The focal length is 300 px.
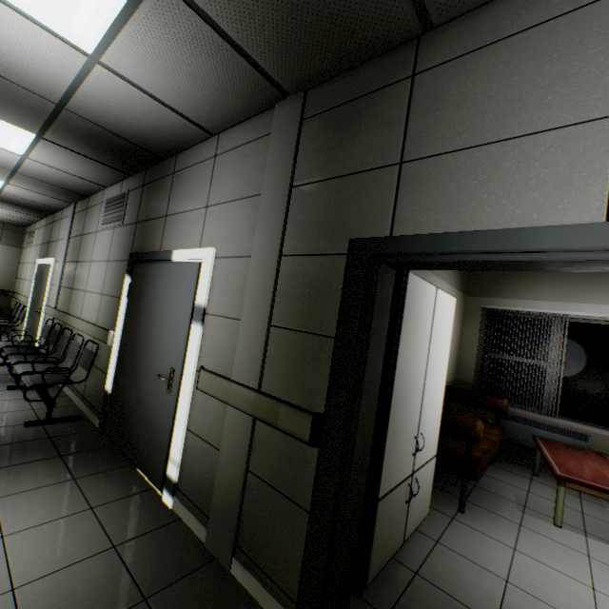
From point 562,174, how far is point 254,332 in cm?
180

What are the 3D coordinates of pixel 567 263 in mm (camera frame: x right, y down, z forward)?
(1000, -157, 1157)

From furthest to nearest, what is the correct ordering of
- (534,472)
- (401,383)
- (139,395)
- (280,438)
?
1. (534,472)
2. (139,395)
3. (401,383)
4. (280,438)

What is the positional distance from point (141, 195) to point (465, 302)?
572cm

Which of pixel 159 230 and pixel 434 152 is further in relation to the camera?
pixel 159 230

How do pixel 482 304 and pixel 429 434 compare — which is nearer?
pixel 429 434

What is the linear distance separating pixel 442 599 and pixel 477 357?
14.3 ft

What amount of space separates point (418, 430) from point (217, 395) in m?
1.59

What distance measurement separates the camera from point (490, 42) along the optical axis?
141cm

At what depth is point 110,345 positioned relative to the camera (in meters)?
3.90

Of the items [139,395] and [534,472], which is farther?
[534,472]

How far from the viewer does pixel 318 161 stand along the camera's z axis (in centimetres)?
201

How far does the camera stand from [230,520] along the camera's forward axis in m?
2.04

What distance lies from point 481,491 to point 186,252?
425 centimetres

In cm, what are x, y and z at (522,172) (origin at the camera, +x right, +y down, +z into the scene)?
(90, -54, 126)

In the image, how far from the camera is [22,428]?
3.45m

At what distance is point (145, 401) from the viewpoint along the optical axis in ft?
9.98

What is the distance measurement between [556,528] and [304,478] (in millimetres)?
3123

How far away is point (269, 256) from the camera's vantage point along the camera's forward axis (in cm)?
214

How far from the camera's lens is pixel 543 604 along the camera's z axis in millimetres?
2105

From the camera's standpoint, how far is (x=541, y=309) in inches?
199

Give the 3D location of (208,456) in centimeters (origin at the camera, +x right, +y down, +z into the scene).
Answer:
(-73, 116, 233)

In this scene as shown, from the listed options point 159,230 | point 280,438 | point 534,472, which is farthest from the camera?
point 534,472
